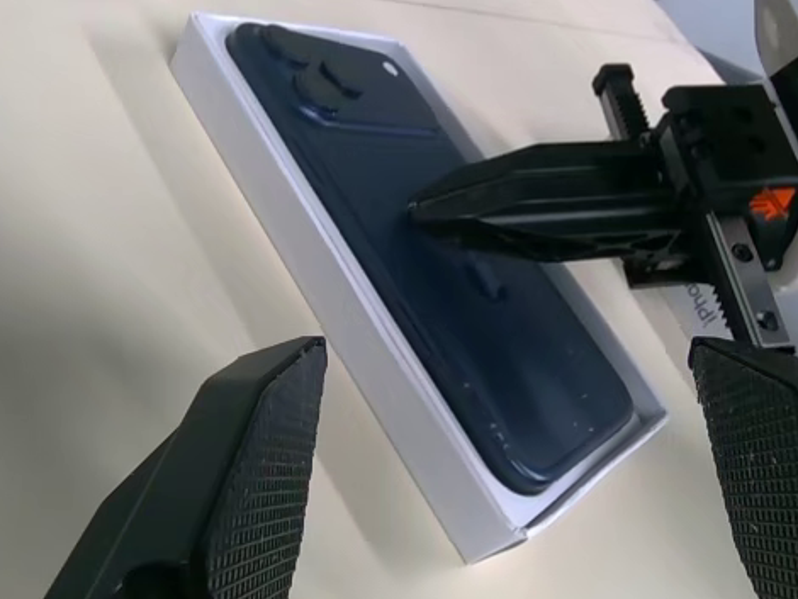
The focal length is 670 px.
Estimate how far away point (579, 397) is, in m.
0.194
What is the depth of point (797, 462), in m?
0.075
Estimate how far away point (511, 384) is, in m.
0.180
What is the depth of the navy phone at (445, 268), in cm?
20.4
